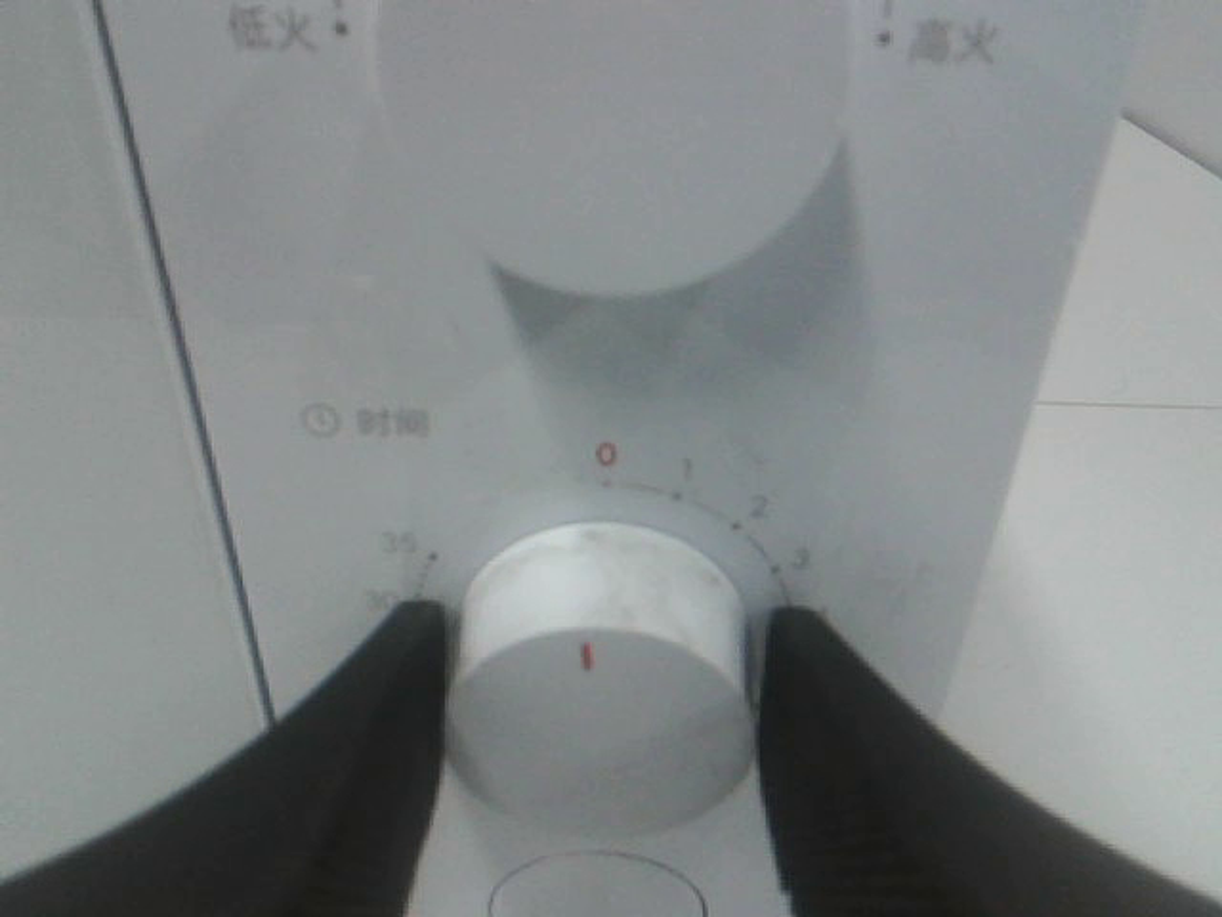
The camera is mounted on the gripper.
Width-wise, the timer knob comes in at 1.3 inches.
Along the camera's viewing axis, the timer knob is 4.1 inches out.
